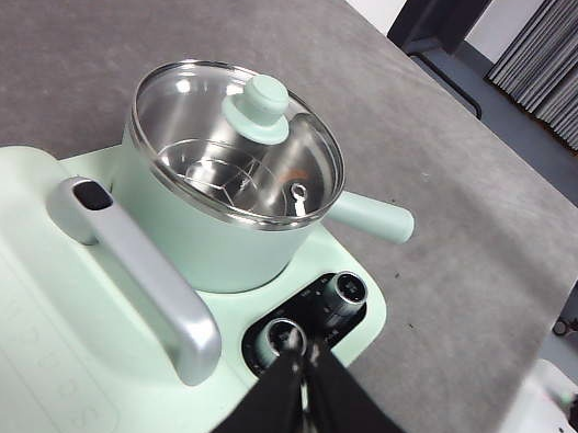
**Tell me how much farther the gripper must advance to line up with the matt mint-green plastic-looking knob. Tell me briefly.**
Roughly 22.7 centimetres ahead of the tips.

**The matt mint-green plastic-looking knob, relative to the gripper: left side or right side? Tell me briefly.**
Left!

